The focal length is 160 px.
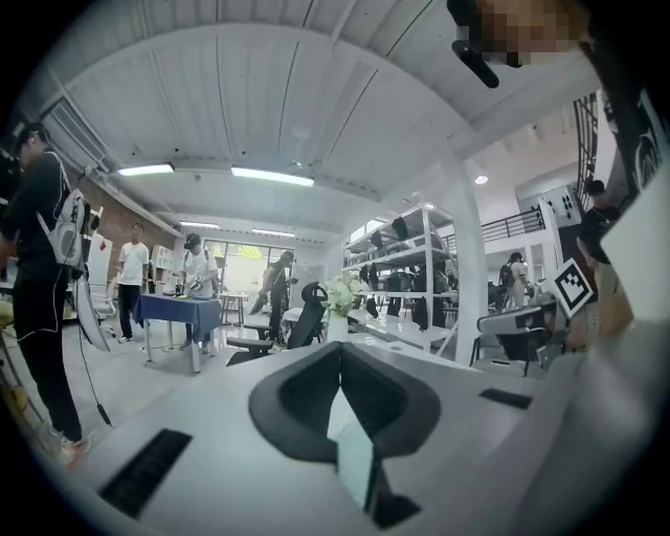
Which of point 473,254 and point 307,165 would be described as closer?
point 473,254

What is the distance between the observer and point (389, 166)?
2.201m

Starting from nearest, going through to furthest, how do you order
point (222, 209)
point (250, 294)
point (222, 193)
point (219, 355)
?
1. point (219, 355)
2. point (222, 193)
3. point (222, 209)
4. point (250, 294)

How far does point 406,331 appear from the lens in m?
1.465

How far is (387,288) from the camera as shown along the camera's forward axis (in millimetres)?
1947

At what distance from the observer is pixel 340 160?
2.137m

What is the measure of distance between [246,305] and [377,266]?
13.643 ft

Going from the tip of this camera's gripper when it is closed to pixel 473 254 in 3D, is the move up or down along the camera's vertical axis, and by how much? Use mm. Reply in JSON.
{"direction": "up", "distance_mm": 169}

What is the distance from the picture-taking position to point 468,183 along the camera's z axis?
1.404 m

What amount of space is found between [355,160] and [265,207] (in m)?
2.427

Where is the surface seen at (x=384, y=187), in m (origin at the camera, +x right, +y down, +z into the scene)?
(0.882, -1.501, 2.759)

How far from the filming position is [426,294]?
49.32 inches

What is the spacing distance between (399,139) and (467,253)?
165.5 cm

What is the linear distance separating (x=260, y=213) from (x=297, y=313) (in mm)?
2880

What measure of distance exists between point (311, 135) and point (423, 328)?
250.7cm

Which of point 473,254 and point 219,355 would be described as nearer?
point 473,254

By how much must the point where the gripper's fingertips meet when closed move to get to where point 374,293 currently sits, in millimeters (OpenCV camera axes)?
(452, 288, 1863)

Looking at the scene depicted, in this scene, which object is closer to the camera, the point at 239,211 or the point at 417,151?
the point at 417,151

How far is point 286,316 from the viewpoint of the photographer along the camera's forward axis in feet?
7.511

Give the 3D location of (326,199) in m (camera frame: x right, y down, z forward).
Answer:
(-0.257, -1.446, 3.228)

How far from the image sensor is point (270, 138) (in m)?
1.671

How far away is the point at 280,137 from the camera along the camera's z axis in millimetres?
1675

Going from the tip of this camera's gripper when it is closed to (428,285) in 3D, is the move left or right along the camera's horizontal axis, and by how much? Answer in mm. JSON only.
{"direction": "right", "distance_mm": 771}

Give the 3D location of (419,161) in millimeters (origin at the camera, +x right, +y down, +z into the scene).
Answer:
(1240, -1612, 2008)

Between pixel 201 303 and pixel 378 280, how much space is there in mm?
2081

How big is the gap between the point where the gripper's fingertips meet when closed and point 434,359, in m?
0.640

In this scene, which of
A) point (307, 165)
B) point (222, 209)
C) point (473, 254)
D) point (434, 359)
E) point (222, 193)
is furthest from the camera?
point (222, 209)
